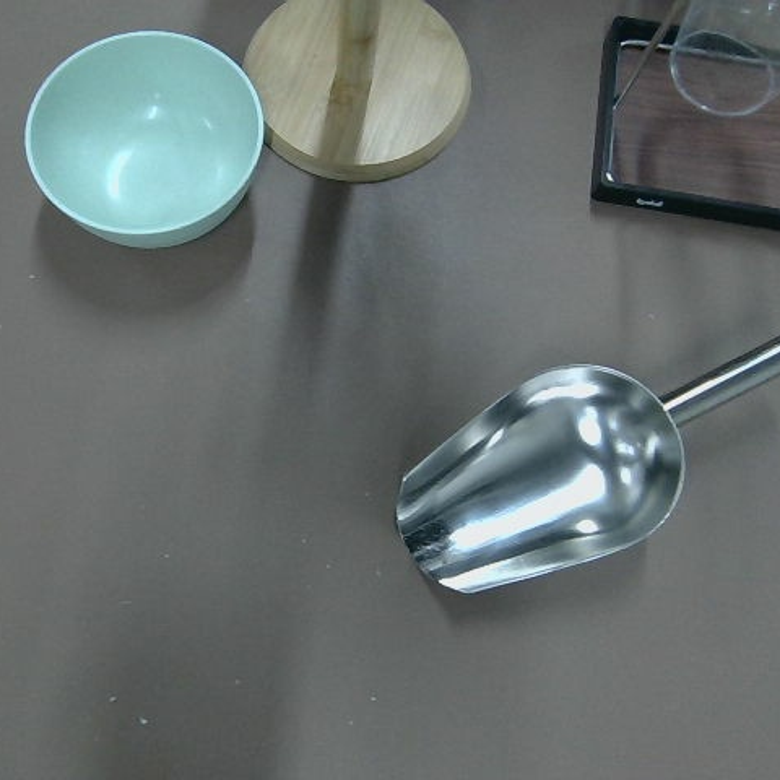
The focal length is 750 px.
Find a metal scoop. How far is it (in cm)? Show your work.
Position in the image: (566, 472)
Opposite edges: (587, 366), (646, 534)
Apparent span = sqrt((646 - 587)^2 + (534 - 366)^2) = 178 px
Actual span ≈ 9.2 cm
Distance = focal length * actual span / apparent span = 750 * 9.2 / 178 = 38.8 cm
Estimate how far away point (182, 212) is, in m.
0.466
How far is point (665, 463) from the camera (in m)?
0.387
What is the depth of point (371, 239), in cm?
46.9
